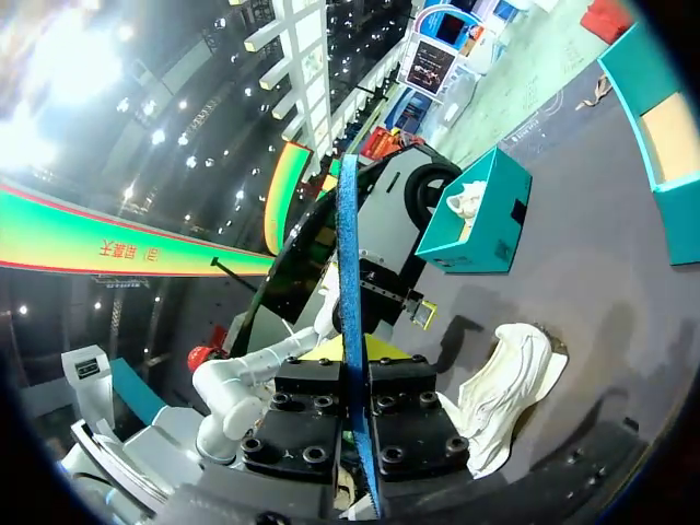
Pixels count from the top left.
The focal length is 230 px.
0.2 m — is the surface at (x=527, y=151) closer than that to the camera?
No.
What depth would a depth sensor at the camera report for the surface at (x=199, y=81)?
3.38 m.
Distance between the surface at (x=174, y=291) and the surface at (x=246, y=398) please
7.23 m.
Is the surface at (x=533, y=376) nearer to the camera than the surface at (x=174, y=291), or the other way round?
The surface at (x=533, y=376).
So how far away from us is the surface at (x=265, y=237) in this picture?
6.80 m.
